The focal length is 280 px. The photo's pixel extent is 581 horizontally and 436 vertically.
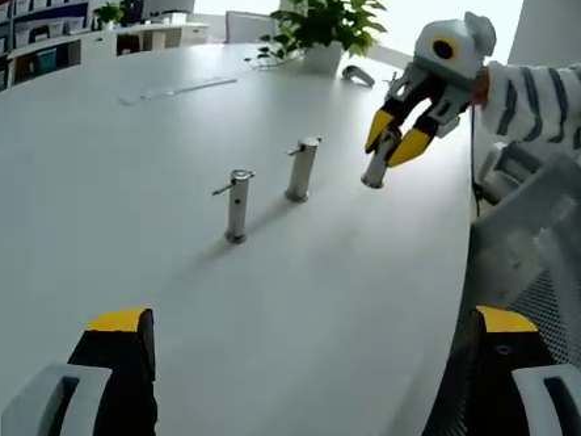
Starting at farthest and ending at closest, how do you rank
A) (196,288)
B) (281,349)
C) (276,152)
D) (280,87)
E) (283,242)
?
(280,87), (276,152), (283,242), (196,288), (281,349)

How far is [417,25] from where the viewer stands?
71.78 inches

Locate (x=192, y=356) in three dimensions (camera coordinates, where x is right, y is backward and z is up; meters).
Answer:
(-0.061, -0.151, -0.087)

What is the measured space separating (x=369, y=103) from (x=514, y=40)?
206.1 cm

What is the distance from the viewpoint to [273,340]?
0.171 m

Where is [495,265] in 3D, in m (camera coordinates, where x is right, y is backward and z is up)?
(0.239, -0.261, -0.063)

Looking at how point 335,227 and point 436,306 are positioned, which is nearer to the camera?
point 436,306

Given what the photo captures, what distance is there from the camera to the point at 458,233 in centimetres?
29.5

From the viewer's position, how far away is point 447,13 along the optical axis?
5.267 ft

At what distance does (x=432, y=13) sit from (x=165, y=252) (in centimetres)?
264.9

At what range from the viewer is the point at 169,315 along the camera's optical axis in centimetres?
16.8

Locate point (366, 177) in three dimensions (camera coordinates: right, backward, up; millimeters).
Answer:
(77, -272, 40)

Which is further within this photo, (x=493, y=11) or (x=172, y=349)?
(x=493, y=11)

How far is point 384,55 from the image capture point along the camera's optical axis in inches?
84.32

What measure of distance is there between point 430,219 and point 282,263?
195mm

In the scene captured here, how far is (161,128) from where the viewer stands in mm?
365

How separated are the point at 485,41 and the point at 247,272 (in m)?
0.309

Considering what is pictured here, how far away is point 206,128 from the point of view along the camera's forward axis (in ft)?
1.264

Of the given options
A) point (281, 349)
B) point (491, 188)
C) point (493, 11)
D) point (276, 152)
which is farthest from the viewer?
point (493, 11)

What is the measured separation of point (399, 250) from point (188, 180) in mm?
228

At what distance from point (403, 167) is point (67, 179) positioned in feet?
1.507

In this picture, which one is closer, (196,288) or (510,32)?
(196,288)

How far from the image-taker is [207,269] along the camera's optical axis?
204 mm
